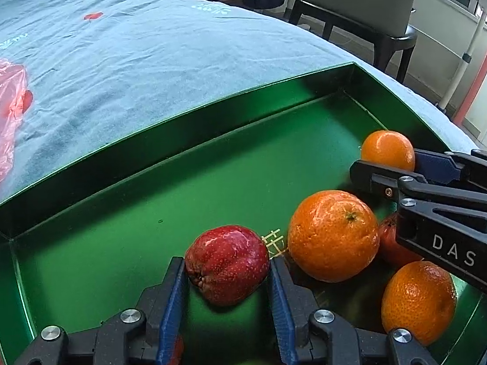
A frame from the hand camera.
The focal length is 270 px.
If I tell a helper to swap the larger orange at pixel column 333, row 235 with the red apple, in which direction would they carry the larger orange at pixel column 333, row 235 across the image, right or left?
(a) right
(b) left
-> (b)
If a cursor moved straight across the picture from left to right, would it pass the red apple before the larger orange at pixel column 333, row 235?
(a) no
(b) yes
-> (b)
